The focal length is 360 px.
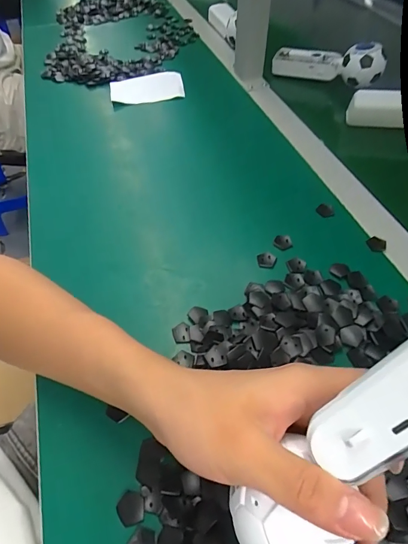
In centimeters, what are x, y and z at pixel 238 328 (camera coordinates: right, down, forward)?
(3.1, 5.0, 31.6)

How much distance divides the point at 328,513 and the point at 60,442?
0.660 feet

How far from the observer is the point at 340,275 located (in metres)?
0.347

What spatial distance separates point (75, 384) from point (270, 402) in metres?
0.148

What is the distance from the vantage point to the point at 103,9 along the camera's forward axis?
76.8 centimetres

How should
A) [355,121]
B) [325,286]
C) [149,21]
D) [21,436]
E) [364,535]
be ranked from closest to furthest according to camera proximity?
[364,535]
[325,286]
[21,436]
[355,121]
[149,21]

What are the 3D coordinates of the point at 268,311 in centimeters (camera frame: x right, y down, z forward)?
(5.8, 3.6, 32.2)

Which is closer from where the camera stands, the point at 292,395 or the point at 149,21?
the point at 292,395

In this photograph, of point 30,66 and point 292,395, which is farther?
point 30,66

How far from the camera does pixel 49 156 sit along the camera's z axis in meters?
0.474

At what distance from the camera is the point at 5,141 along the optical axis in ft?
3.520

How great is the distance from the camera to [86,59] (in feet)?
2.094

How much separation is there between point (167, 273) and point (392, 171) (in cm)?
39.9

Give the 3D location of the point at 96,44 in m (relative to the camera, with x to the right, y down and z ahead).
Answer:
(-0.204, -0.433, 0.669)

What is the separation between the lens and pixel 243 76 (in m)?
0.592

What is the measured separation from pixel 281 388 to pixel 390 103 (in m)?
0.448

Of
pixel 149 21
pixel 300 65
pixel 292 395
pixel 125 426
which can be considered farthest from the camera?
pixel 149 21

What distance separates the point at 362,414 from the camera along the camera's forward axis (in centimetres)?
14.8

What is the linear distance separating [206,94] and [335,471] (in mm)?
532

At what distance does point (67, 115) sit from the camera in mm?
540

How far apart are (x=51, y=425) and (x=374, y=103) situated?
521 millimetres

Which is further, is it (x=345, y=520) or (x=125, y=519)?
(x=125, y=519)

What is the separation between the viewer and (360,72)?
0.547 m
